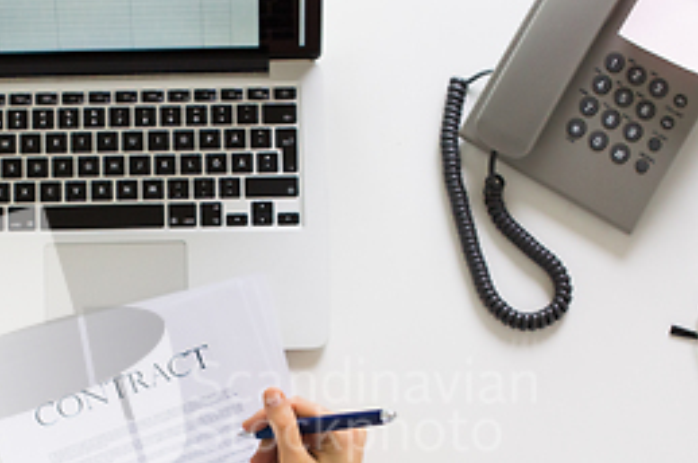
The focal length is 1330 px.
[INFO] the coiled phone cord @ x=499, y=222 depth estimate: 101 cm
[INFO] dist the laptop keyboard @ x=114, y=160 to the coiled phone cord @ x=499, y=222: 29 cm
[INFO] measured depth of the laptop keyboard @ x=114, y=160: 100 cm
